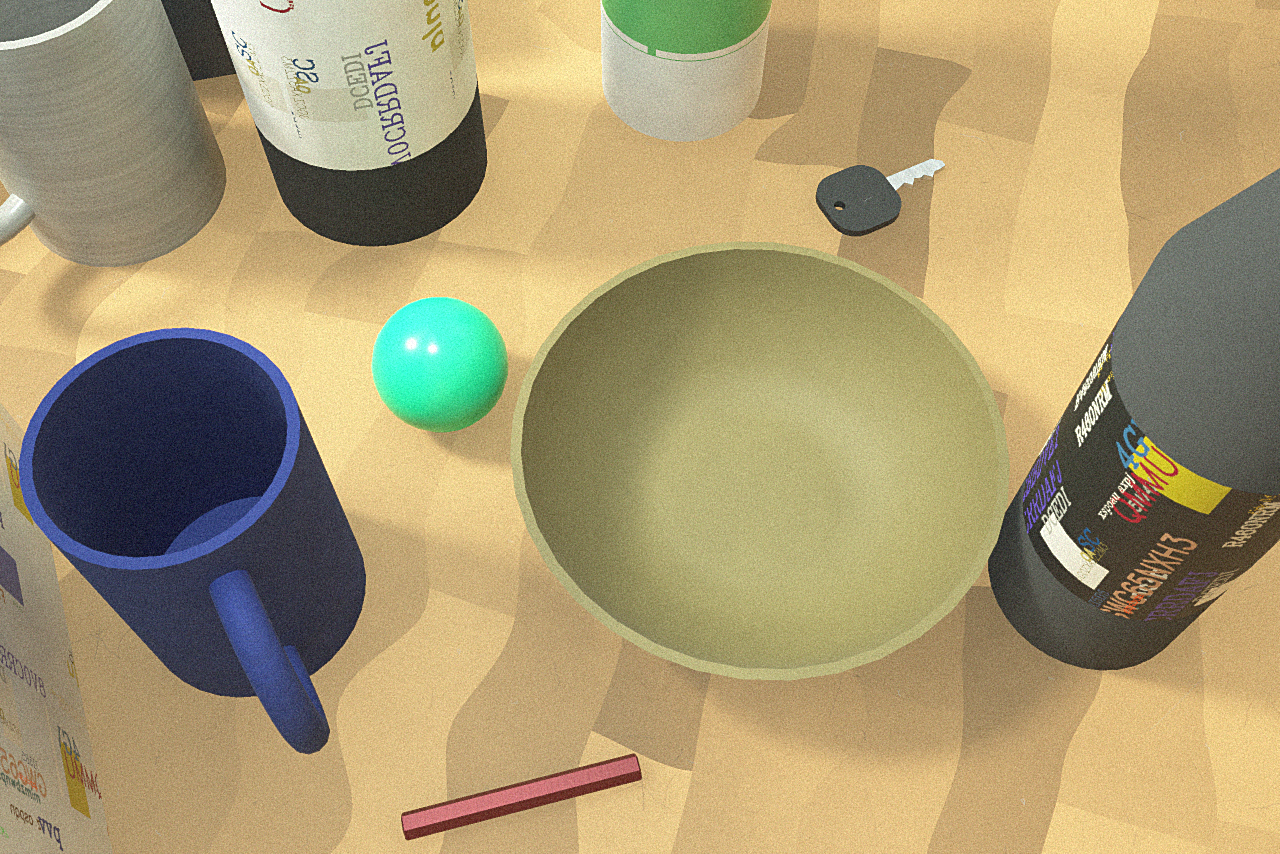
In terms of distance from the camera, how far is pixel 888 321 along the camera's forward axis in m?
0.40

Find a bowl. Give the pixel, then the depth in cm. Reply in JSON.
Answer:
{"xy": [760, 460], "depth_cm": 40.9}

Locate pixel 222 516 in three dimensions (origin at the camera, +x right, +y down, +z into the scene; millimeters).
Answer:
(-127, 27, 397)

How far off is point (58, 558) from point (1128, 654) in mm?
316

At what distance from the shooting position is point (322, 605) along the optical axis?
355 mm

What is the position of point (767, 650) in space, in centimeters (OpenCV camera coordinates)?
(3.6, 6.2, 36.4)

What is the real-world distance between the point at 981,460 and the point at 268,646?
20.3 cm

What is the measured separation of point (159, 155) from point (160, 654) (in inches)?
6.45

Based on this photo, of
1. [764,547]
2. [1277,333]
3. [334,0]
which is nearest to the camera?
[1277,333]

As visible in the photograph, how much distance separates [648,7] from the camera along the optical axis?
42.7 centimetres

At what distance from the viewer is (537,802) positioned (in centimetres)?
35.6

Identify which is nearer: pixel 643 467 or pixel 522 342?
pixel 643 467

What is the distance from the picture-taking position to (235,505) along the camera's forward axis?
399mm

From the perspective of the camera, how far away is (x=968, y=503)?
1.229 ft

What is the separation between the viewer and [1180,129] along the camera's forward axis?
1.588ft

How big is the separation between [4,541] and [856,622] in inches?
9.22

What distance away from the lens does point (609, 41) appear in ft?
1.50

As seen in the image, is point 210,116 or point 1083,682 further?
point 210,116
